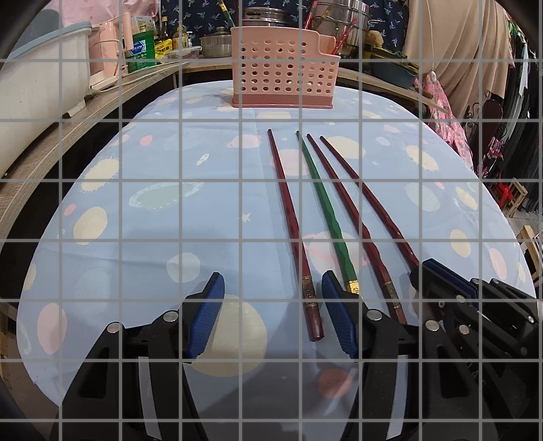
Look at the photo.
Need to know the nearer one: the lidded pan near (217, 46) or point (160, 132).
That would be point (160, 132).
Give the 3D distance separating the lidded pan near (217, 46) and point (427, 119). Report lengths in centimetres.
Around 102.0cm.
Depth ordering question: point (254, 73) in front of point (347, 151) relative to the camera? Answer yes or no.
no
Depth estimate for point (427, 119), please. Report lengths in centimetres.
About 71.9cm.
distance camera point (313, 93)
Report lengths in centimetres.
Looks like 31.3cm.
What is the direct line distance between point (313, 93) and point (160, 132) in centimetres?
approx 26.0cm
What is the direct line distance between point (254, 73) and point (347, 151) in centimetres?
20.2cm or so.
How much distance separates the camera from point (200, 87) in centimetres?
I'd estimate 42.2cm.
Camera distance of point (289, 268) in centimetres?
I'd say 13.4cm.
